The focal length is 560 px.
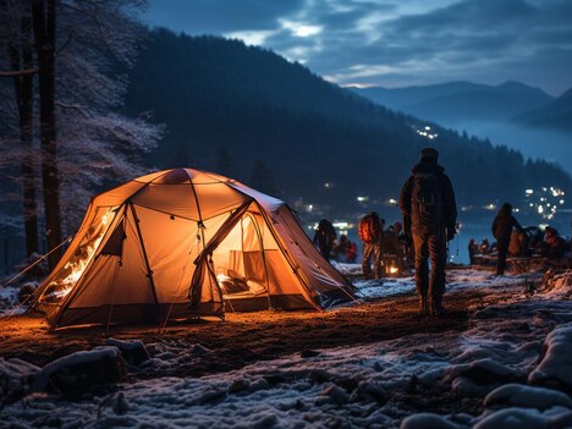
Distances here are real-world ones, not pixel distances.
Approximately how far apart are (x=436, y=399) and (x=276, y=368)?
5.96ft

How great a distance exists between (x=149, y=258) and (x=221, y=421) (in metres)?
5.45

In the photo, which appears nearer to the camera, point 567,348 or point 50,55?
point 567,348

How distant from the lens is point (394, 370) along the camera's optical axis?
5.28m

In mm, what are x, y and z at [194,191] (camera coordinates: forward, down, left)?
(10232, -420, 1641)

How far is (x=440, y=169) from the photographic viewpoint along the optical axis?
8.06 meters

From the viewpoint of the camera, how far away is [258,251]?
10.9m

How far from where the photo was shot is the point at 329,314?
9468mm

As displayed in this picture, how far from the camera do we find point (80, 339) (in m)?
7.99

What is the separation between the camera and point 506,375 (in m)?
4.59

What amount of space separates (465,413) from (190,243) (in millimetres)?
6499

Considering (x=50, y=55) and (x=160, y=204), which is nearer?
(x=160, y=204)

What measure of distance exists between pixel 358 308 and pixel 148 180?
4.51 m

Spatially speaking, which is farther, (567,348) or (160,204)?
(160,204)

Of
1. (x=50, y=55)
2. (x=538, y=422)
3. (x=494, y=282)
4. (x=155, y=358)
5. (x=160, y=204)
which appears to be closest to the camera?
(x=538, y=422)

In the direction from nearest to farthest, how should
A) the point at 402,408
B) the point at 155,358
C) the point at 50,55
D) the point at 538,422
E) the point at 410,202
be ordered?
the point at 538,422 < the point at 402,408 < the point at 155,358 < the point at 410,202 < the point at 50,55

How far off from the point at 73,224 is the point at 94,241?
10.1 meters

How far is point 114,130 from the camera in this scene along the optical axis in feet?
58.6

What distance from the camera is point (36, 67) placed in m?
16.5

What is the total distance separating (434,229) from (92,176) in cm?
1299

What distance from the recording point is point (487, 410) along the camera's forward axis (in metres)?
4.14

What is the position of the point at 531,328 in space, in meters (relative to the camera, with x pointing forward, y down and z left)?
(6.45, 1.33, -2.87)

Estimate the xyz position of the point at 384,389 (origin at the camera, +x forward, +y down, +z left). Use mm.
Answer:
(4835, 1518, -855)
